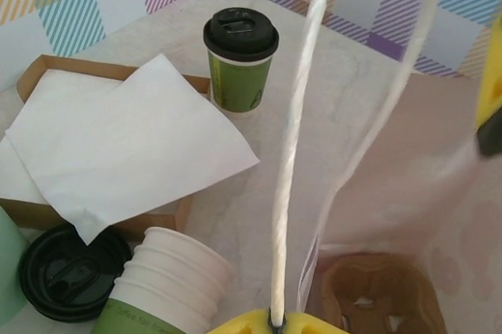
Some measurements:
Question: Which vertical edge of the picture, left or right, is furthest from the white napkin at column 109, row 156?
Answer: right

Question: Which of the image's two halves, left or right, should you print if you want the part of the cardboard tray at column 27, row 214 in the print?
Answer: left

